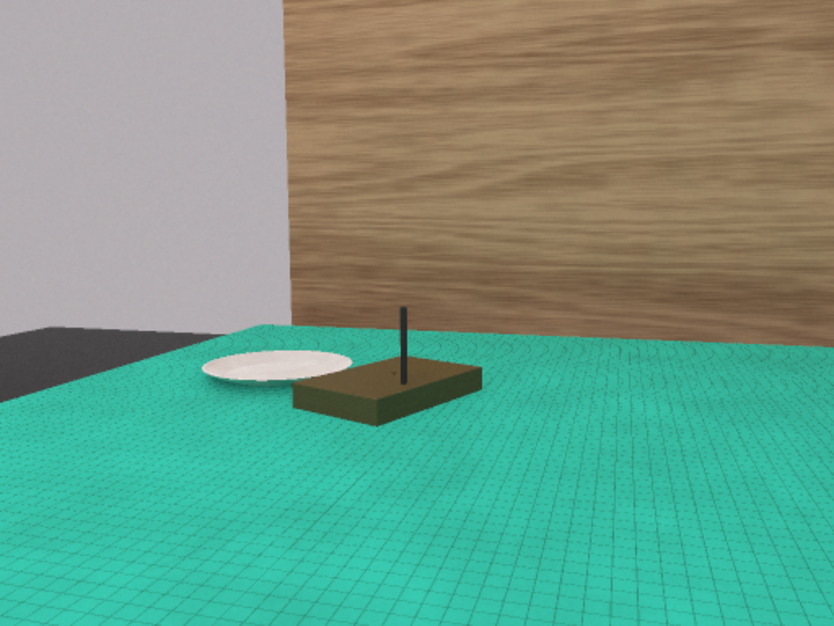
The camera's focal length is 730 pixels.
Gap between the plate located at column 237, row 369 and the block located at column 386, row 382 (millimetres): 30
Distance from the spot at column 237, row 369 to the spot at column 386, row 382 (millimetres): 220
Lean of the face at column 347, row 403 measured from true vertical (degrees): 1
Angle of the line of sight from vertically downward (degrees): 82
